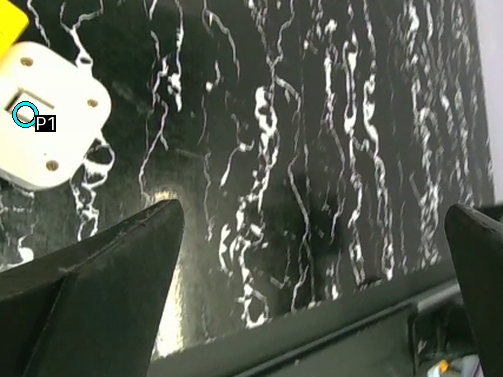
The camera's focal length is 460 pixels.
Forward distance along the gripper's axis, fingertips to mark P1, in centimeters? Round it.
7
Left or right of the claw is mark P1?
left
